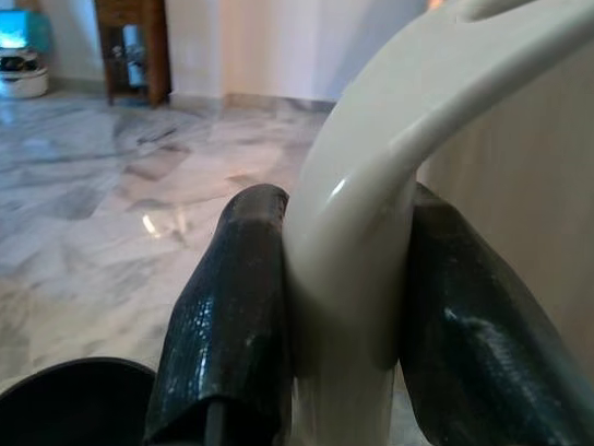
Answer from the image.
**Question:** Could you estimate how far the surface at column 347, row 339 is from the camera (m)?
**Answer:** 0.070 m

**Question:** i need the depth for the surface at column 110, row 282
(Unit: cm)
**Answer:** 118.3 cm

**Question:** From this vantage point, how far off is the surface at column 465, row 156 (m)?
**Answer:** 0.694 m

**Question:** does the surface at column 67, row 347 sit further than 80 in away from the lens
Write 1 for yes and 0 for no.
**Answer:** 0

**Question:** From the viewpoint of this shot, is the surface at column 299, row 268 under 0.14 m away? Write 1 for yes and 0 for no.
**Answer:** 1

